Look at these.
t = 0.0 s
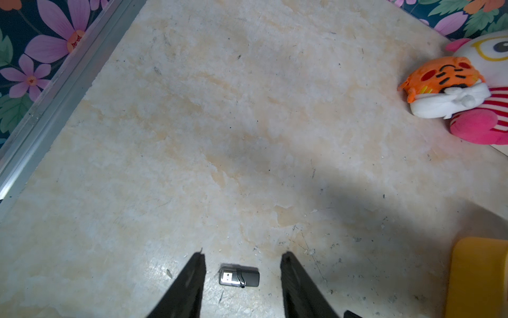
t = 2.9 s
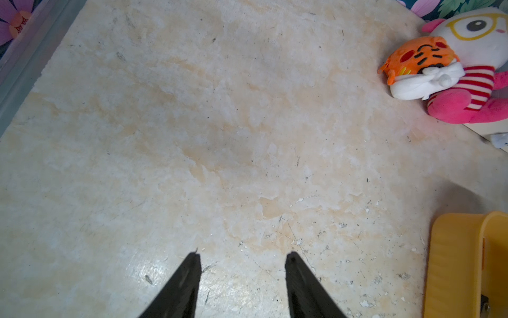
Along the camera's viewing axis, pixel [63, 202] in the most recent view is 201 millimeters out.
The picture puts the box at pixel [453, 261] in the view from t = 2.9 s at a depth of 269 millimeters.
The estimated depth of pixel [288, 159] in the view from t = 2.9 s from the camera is 269 millimeters.
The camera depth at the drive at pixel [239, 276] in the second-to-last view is 235 millimeters.
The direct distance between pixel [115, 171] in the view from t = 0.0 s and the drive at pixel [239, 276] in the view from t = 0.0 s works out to 208 millimeters.
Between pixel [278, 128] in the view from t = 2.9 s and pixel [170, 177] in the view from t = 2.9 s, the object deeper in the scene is pixel [278, 128] in the view from t = 2.9 s.
